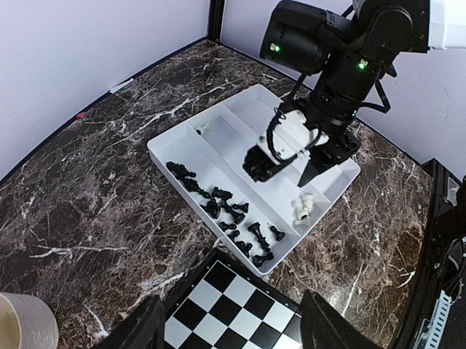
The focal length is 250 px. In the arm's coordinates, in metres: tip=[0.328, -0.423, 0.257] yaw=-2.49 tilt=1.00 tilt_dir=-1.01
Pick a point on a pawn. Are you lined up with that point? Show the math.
Pawn: at (258, 259)
Spot straight below the gripper: (207, 315)
Error right in the image ≈ 0.069 m
Error up in the image ≈ 0.077 m
Image right, in the arm's axes = (cos(yaw), sin(yaw)) = (cos(-2.49), sin(-2.49)) = (-0.795, -0.606)
Image up, in the arm's axes = (-sin(yaw), cos(yaw)) = (0.606, -0.795)
Move = error right * image right + error up * image up = 0.069 * (-0.795, -0.606) + 0.077 * (0.606, -0.795) = (-0.008, -0.103) m
Target = tip + move = (0.328, -0.423) + (-0.008, -0.103) = (0.320, -0.526) m
Distance to move = sqrt((-0.008)^2 + (-0.103)^2) = 0.103 m
Lined up (within 0.02 m)? 0.103 >= 0.02, so no
